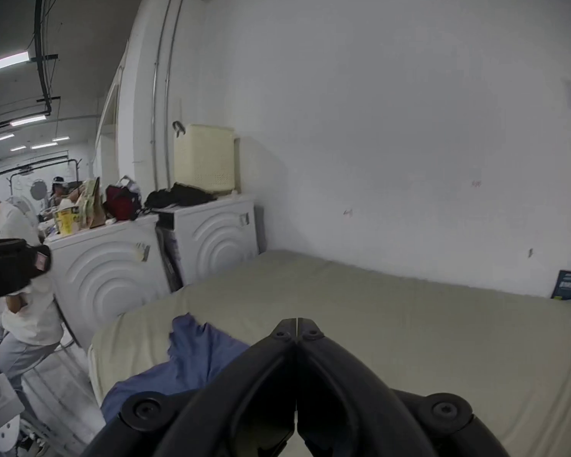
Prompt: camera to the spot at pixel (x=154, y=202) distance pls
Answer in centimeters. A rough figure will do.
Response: 115 cm

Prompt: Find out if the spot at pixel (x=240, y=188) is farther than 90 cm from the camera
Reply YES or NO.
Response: YES

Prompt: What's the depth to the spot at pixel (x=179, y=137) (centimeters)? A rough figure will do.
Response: 128 cm

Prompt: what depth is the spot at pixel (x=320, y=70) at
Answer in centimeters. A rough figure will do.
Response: 102 cm

